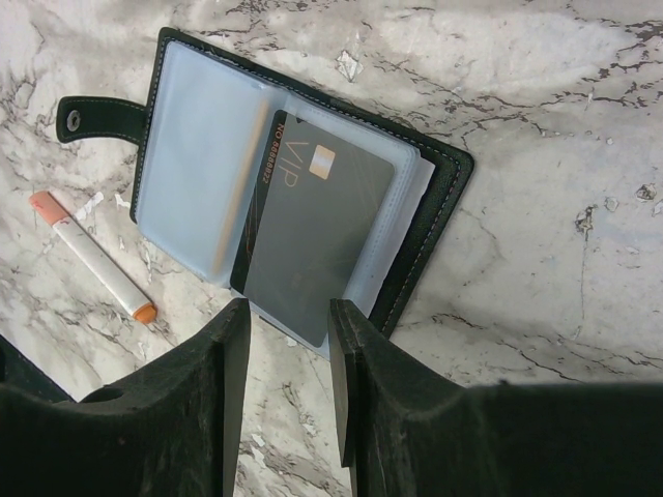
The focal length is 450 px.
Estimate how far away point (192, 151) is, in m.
0.202
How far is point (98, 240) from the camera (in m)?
0.280
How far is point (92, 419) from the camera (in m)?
0.043
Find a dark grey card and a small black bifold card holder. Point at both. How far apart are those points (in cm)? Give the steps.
Dark grey card: at (324, 180), depth ~ 16.8 cm
Small black bifold card holder: at (263, 152), depth ~ 18.1 cm
Gap across the image ~ 2.8 cm
Depth gap = 18.1 - 16.8 = 1.3 cm
Straight-line distance = sqrt(gap across the image**2 + depth gap**2) = sqrt(2.8**2 + 1.3**2) = 3.1 cm
